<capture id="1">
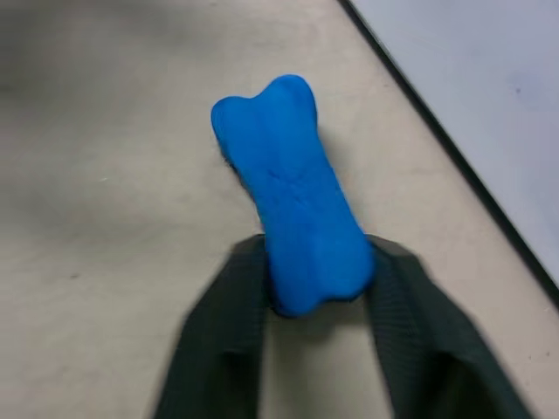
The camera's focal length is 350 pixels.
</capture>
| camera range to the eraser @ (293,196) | 97 mm |
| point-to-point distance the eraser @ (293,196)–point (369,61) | 91 mm |
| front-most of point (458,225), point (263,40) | point (458,225) |
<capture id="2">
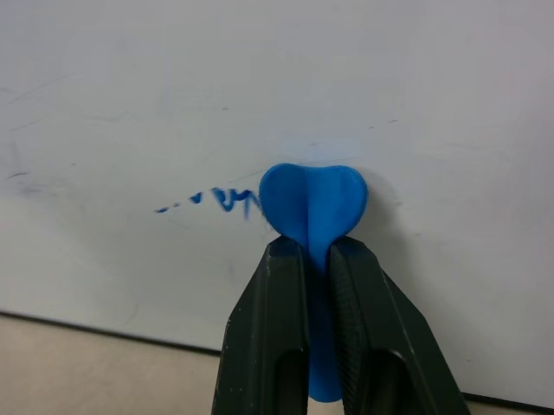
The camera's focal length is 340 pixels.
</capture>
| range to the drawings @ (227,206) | 112 mm |
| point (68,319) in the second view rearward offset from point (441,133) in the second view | 72 mm |
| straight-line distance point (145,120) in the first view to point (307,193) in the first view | 66 mm |
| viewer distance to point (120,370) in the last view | 156 mm |
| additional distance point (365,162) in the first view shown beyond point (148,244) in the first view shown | 27 mm |
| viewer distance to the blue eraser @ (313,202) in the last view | 92 mm |
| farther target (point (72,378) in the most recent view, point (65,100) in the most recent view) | point (72,378) in the most recent view |
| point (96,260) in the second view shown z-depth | 136 mm |
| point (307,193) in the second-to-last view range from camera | 98 mm |
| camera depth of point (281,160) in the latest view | 101 mm |
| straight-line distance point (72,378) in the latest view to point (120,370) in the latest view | 22 mm |
